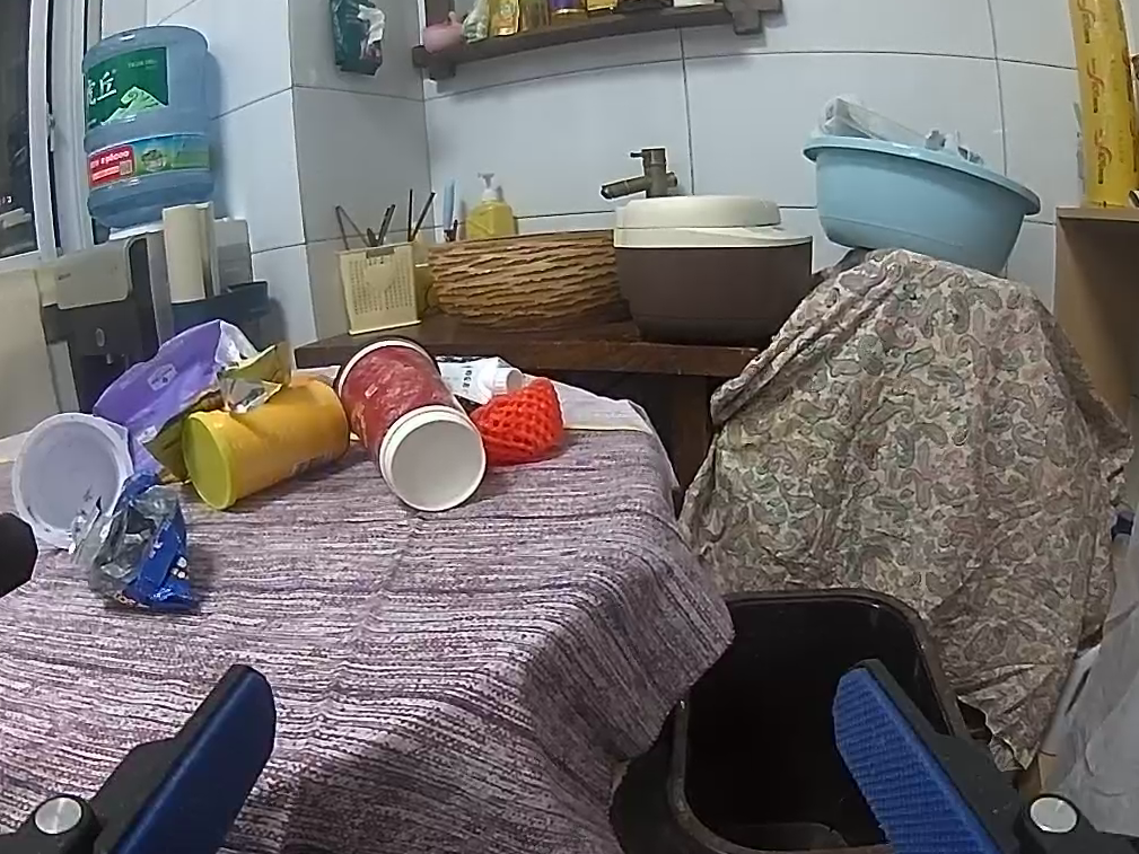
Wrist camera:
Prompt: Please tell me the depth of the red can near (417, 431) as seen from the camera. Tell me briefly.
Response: Looking through the camera, the red can near (417, 431) is about 16.0 in away.

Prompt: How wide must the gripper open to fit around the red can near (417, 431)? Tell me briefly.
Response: A grasp on the red can near (417, 431) requires a jaw opening of about 2.5 in.

